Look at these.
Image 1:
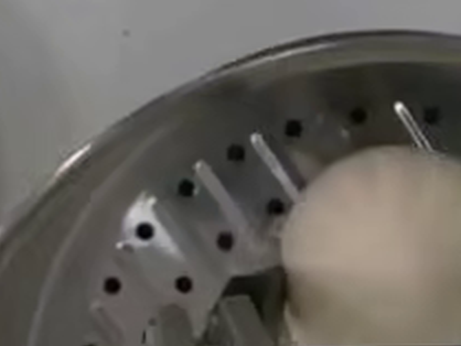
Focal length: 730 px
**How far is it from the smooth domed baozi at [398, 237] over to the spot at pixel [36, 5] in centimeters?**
28.2 cm.

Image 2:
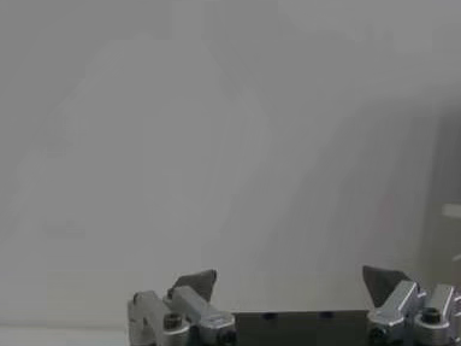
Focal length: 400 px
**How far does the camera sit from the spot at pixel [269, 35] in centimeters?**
55.9 cm.

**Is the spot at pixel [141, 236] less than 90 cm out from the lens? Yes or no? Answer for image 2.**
Yes.

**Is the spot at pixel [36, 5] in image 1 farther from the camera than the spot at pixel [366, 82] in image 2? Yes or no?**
No.

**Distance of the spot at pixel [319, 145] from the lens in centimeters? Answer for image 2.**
57.6 cm.

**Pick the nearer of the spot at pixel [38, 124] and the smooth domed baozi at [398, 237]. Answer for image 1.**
The smooth domed baozi at [398, 237].

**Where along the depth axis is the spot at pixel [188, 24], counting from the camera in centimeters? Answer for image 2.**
53.5 cm.

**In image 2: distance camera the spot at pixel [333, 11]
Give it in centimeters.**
57.8 cm.

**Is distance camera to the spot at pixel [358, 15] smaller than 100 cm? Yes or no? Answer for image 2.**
Yes.

